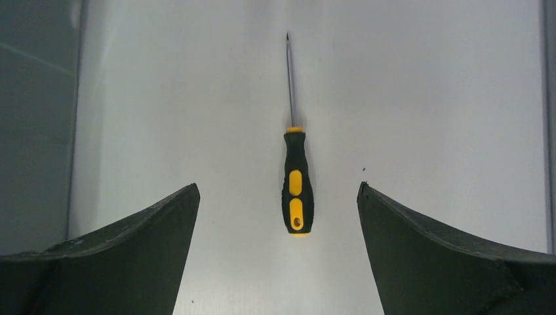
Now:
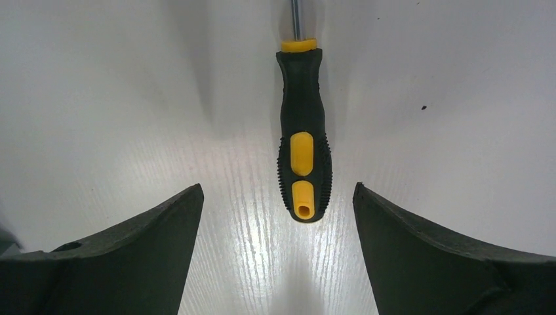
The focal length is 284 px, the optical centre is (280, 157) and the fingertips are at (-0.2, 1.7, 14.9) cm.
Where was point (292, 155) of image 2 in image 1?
[290, 183]
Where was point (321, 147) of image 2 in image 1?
[306, 181]
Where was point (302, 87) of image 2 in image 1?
[296, 148]
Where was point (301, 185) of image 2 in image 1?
[295, 201]
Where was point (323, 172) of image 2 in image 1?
[308, 197]
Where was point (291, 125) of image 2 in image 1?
[290, 167]
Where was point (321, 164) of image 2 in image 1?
[307, 190]
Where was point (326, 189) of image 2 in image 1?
[310, 210]
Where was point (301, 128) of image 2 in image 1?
[295, 168]
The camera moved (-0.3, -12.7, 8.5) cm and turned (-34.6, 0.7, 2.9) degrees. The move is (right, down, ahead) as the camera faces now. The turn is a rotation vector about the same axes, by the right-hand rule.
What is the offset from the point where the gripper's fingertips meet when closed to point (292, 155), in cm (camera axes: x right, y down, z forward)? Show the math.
In image 1: (290, 183)
Lens distortion: small
Without the rotation = (290, 183) rotated by (34.6, -0.7, -2.9) degrees = (284, -3)
Disparity in y = -3 - 155 = -158 px
Pixels from centre = -3 - 157 = -160 px
Depth = (focal length * move down - pixels from centre * move ahead) / disparity = (284 * (-12.7) - (-160) * 8.5) / (-158) = (-3606.8 - (-1360)) / (-158) = -2246.8 / (-158) = 14.2 cm
Right of the camera = (x - centre x) * depth / focal length = (292 - 280) * 14.2 / 284 = 0.6 cm
Down from the camera = (y - centre y) * depth / focal length = (155 - 157) * 14.2 / 284 = -0.1 cm
Offset = (right, down, depth) - fingertips = (0.6, -0.1, 14.2) - (-0.2, 1.7, 14.9) = (0.8, -1.8, -0.7) cm
If I closed now, would that point be between the fingertips? maybe
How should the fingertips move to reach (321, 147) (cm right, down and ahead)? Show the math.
In image 1: (306, 181)
Lens distortion: small
Without the rotation = (306, 181) rotated by (34.6, -0.7, -2.9) degrees = (302, -7)
Disparity in y = -7 - 147 = -154 px
Pixels from centre = -7 - 157 = -164 px
Depth = (focal length * move down - pixels from centre * move ahead) / disparity = (284 * (-12.7) - (-164) * 8.5) / (-154) = (-3606.8 - (-1394)) / (-154) = -2212.8 / (-154) = 14.4 cm
Right of the camera = (x - centre x) * depth / focal length = (321 - 280) * 14.4 / 284 = 2.1 cm
Down from the camera = (y - centre y) * depth / focal length = (147 - 157) * 14.4 / 284 = -0.5 cm
Offset = (right, down, depth) - fingertips = (2.1, -0.5, 14.4) - (-0.2, 1.7, 14.9) = (2.3, -2.2, -0.5) cm
If I closed now, would that point be between the fingertips? no
